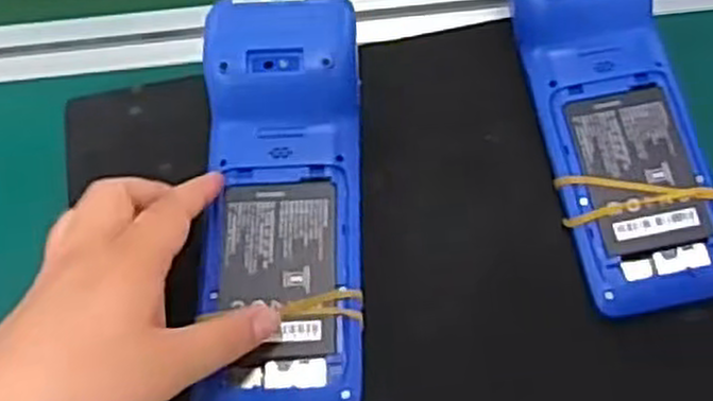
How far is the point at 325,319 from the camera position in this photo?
16.12 inches

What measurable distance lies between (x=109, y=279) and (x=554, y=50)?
26.3cm

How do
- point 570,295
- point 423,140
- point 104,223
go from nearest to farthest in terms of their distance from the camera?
1. point 104,223
2. point 570,295
3. point 423,140

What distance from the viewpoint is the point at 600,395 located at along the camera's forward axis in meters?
0.412

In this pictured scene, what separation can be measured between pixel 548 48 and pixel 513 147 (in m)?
0.060

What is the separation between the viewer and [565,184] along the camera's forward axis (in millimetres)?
432

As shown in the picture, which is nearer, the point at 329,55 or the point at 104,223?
the point at 104,223

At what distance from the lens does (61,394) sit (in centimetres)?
33.4

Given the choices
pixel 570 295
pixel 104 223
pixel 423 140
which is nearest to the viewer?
pixel 104 223

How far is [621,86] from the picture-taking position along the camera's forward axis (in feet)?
1.465

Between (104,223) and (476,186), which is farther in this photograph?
(476,186)

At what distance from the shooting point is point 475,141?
462mm

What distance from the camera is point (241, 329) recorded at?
0.376 metres

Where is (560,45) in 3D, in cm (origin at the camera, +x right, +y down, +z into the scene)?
(11.4, -8.7, 45.1)

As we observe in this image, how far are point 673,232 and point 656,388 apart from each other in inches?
3.11

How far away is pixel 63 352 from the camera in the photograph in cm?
33.9

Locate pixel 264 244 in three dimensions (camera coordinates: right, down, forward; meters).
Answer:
(-0.046, 0.022, 0.426)

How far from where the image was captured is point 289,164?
441 millimetres

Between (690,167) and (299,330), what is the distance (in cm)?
22.1

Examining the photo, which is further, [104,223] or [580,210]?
[580,210]

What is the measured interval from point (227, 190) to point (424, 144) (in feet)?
0.366

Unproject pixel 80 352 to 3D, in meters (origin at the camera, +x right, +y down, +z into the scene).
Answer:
(-0.108, 0.060, 0.342)

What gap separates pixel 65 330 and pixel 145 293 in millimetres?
34
